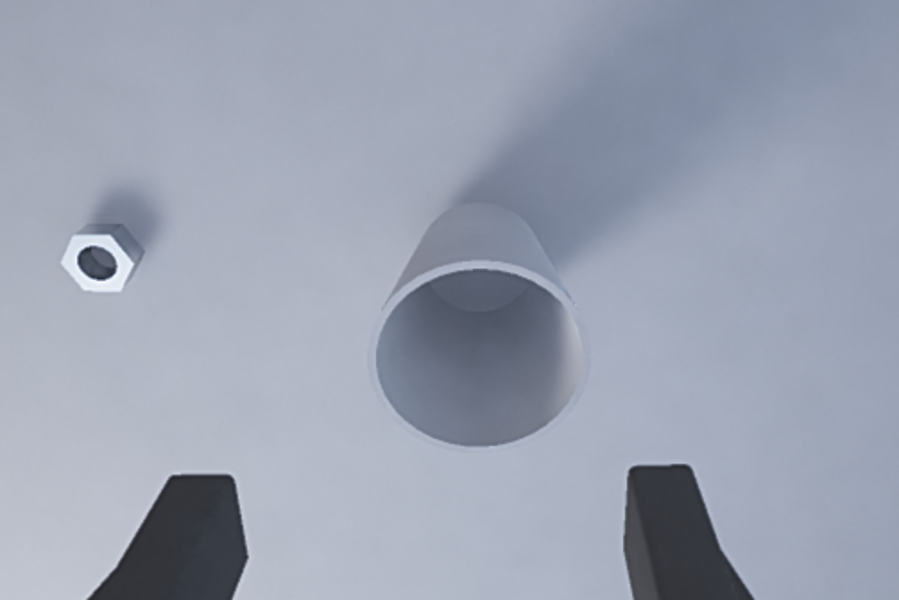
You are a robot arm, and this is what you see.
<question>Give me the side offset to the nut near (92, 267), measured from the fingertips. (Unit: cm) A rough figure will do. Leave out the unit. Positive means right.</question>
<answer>-17</answer>
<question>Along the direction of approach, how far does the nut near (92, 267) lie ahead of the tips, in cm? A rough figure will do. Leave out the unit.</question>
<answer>23</answer>
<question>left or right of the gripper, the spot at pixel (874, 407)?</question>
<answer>right</answer>
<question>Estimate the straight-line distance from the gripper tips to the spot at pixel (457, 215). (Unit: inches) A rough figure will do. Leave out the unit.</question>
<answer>9</answer>
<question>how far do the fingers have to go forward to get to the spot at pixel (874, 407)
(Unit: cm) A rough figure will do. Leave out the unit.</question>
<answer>25</answer>
